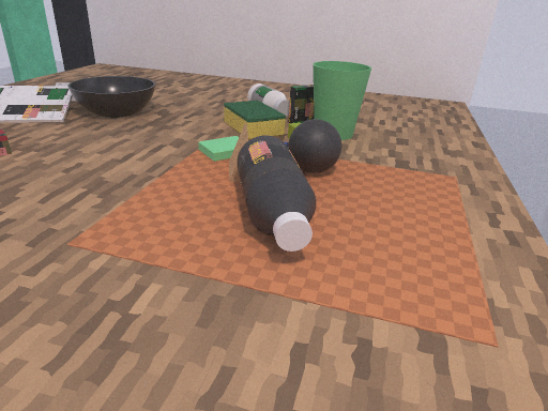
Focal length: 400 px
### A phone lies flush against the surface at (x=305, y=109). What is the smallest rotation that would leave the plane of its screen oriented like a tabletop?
~90°

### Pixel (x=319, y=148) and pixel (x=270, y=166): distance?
~12.2 centimeters

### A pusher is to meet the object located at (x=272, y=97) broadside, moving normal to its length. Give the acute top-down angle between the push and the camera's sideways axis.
~32°

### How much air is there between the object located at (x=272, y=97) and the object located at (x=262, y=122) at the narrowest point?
~1.2 centimeters

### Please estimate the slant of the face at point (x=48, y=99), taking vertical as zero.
~75°

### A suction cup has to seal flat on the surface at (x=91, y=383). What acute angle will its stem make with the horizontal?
~90°

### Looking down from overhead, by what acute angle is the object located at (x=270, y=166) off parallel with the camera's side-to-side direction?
~80°

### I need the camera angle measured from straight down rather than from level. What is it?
~62°

